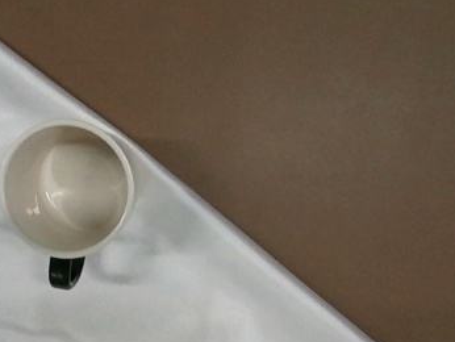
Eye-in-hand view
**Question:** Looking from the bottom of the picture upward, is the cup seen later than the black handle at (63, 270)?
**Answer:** yes

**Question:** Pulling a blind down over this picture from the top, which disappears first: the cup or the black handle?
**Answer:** the cup

